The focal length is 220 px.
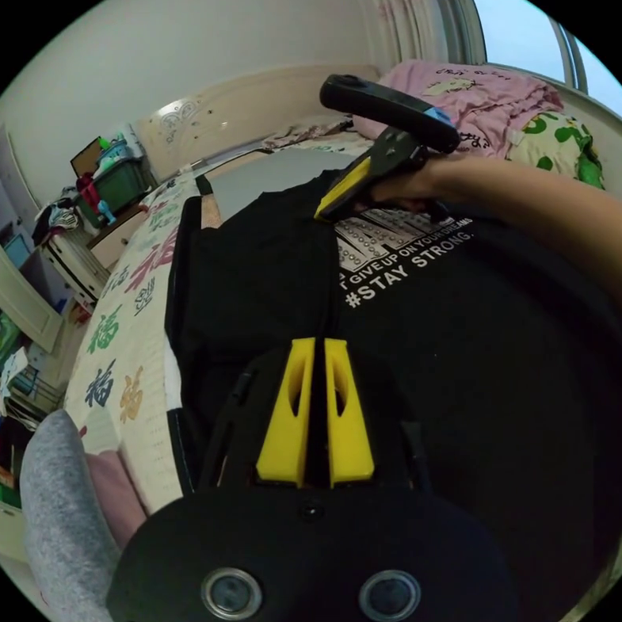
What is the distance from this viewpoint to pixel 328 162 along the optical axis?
695 millimetres

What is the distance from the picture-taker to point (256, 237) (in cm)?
35.9

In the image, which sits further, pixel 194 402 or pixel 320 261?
pixel 320 261

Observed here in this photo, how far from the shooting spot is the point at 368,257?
0.274 metres

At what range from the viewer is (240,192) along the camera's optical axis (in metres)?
0.643

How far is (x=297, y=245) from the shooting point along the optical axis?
31.3 centimetres

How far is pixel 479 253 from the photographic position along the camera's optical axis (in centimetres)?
24.7

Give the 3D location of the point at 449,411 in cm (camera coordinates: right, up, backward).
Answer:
(11.1, -7.7, -14.4)

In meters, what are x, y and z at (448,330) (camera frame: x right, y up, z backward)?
(0.133, -0.016, -0.189)

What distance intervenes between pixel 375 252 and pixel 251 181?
656mm

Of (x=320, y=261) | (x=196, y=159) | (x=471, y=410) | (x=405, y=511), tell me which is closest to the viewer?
(x=405, y=511)

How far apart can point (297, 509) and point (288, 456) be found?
1.9 centimetres

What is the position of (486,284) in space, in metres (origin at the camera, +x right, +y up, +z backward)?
(0.204, 0.036, -0.213)

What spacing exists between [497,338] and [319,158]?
0.862 m

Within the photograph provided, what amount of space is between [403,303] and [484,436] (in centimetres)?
14.7

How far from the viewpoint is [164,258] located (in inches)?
16.48

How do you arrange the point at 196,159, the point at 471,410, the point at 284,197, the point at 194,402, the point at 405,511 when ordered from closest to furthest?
the point at 405,511 < the point at 471,410 < the point at 194,402 < the point at 284,197 < the point at 196,159

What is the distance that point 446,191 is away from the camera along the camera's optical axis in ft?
0.634

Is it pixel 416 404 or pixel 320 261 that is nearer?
pixel 416 404

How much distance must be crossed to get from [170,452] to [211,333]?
0.133 meters

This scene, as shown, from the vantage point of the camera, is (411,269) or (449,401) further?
(411,269)

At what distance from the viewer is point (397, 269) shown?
0.253 metres

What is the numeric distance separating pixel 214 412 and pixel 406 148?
32.6 centimetres
